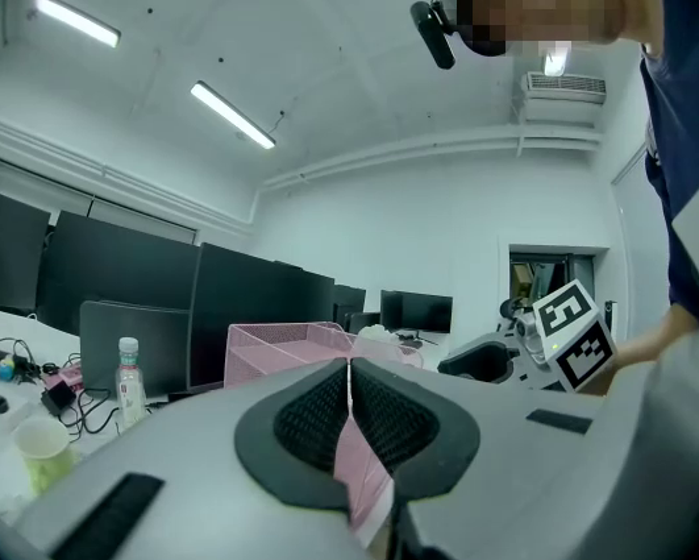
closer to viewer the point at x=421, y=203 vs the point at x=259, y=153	the point at x=421, y=203
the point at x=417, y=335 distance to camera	6.3 ft
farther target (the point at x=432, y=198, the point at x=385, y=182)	the point at x=385, y=182
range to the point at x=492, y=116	5.7 ft
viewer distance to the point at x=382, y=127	7.5 ft
